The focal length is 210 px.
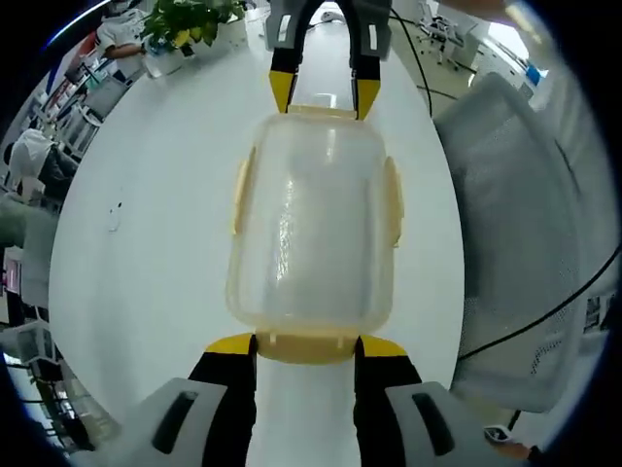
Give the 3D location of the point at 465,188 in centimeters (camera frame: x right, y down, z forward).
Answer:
(24.8, -8.3, 24.7)

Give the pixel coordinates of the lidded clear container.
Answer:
(313, 230)

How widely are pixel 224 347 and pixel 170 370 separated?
9.25 inches

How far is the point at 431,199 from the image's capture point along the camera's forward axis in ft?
0.769

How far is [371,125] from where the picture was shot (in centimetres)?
27.1

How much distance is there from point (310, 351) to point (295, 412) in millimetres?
150

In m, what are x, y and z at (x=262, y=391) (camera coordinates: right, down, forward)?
(-0.053, 0.177, 0.191)

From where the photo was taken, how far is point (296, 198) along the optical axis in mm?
179

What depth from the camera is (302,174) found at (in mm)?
185

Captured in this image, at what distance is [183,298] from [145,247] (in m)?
0.117

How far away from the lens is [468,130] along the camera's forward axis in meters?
0.214

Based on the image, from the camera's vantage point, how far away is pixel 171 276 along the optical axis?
235mm

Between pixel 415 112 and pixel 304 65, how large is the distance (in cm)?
26.5

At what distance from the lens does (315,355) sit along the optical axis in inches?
4.49

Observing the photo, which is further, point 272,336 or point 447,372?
point 447,372

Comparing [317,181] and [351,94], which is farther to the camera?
[351,94]

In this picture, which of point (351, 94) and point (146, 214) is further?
point (351, 94)

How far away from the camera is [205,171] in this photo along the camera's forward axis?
0.896ft
